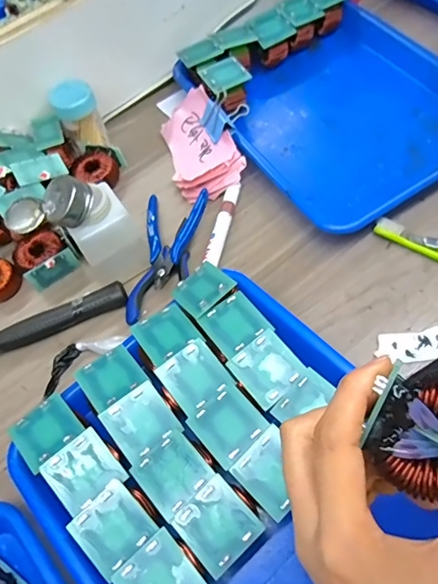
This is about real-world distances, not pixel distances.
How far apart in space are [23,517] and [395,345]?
32.2 cm

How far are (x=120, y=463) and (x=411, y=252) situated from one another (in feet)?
1.045

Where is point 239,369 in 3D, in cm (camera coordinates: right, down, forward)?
(1.6, 5.9, 33.0)

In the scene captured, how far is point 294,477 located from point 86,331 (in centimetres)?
29.4

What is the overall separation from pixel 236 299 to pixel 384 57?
0.405 metres

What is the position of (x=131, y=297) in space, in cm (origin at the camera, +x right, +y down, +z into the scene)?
(-8.3, 0.6, 41.9)

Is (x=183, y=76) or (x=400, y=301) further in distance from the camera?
(x=183, y=76)

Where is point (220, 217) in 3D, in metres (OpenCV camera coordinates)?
(0.002, -0.074, 0.452)

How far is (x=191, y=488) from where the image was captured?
11.55 inches

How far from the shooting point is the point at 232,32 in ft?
1.807

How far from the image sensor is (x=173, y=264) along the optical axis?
422 mm

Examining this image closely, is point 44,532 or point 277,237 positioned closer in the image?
point 44,532

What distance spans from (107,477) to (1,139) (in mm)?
371

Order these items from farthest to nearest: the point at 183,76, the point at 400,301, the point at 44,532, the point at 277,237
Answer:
the point at 183,76, the point at 277,237, the point at 400,301, the point at 44,532

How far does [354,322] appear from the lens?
39.0 cm

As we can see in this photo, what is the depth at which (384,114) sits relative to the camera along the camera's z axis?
52.1cm

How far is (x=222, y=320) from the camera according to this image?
13.97 inches

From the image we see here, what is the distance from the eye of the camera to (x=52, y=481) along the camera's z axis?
302 millimetres

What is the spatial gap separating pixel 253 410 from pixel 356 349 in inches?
4.67

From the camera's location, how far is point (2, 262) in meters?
0.452

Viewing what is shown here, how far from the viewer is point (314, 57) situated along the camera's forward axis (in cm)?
58.9

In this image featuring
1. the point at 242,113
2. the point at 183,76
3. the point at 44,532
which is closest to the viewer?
the point at 44,532
